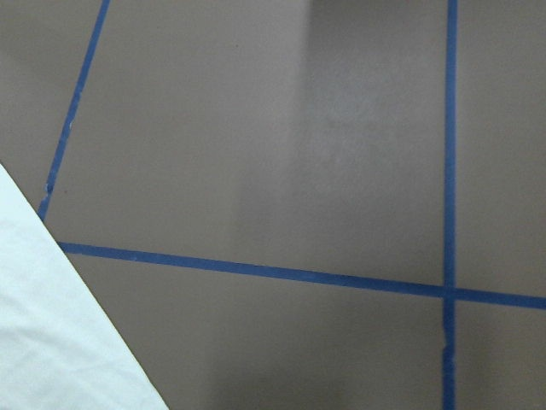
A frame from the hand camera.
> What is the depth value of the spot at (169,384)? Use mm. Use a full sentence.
The spot at (169,384) has a depth from the camera of 347 millimeters.
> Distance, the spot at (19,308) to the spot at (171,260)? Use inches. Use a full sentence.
The direct distance between the spot at (19,308) and the spot at (171,260) works out to 6.2 inches.
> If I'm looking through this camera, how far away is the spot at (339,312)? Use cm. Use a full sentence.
Measured from the camera, the spot at (339,312) is 34.6 centimeters away.
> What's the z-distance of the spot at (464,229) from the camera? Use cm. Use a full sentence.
Looking through the camera, the spot at (464,229) is about 35.2 centimeters away.
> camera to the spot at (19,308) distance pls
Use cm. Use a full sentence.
The camera is separated from the spot at (19,308) by 38.3 centimeters.
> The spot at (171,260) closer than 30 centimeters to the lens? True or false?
False
